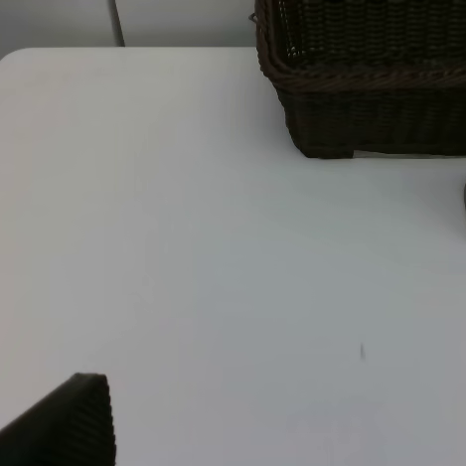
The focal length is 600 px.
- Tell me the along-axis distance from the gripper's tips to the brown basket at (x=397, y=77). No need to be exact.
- 0.36 m
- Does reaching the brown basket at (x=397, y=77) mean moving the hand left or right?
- Right
